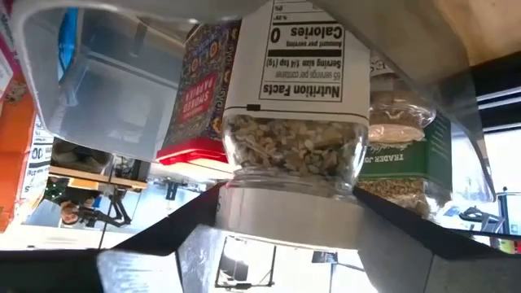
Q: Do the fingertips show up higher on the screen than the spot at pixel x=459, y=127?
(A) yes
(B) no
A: B
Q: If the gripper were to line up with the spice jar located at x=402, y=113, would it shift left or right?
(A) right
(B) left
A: A
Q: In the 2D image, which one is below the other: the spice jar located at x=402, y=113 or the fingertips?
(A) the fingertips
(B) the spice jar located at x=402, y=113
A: A
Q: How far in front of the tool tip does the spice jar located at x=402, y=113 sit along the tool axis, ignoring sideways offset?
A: 11 mm
